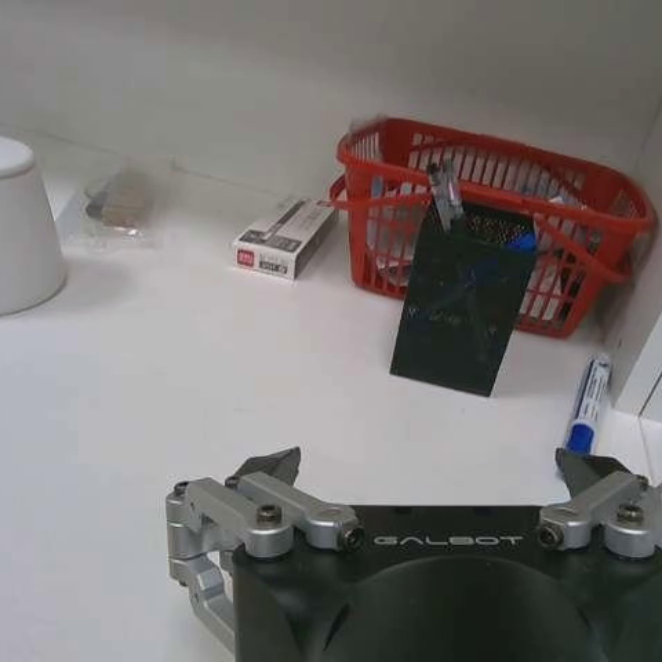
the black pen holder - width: 7.0 cm.
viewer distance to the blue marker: 37.4 cm.
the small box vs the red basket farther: The small box.
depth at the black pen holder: 33.5 cm.
